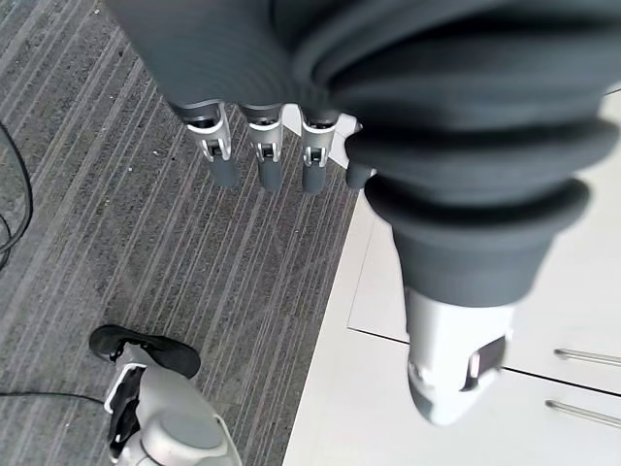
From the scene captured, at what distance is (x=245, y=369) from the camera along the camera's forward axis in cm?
66.0

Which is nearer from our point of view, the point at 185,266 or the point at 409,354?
the point at 409,354

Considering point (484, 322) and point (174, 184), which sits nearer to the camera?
point (484, 322)

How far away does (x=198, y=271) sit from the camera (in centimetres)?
61.8

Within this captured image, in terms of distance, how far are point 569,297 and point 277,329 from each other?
543 millimetres

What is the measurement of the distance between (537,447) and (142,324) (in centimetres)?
62.9

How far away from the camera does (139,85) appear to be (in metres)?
0.572

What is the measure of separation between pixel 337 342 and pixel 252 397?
0.733 ft

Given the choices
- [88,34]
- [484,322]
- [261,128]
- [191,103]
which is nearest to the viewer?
[484,322]

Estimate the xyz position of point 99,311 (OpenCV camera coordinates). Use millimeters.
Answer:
(-376, 106, 524)

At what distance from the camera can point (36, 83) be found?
1.602 ft

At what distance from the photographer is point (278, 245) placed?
2.368 feet

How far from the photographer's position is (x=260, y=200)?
702mm

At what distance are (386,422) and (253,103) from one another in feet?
1.907

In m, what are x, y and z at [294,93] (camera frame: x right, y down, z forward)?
(-0.005, -0.037, 0.070)

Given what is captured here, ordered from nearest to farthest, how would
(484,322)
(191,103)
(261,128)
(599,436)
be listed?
1. (484,322)
2. (191,103)
3. (261,128)
4. (599,436)

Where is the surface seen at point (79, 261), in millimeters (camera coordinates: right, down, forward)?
(-403, 19, 513)

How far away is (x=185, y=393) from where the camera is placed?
13.30 inches

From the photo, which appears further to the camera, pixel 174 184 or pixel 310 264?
pixel 310 264

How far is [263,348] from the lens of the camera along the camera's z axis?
0.687 meters

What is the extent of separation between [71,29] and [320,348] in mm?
805

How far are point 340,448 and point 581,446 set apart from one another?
1.302 ft

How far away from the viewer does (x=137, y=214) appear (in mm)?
563
